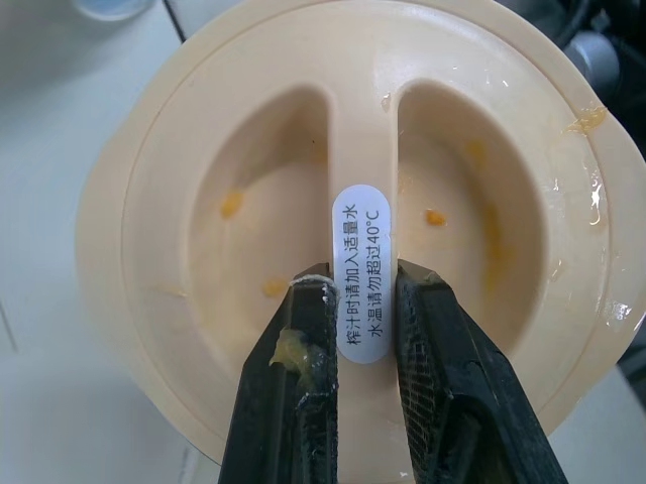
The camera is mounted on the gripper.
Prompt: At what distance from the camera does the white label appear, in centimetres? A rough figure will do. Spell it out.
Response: nine centimetres

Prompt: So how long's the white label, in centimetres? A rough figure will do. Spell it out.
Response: four centimetres

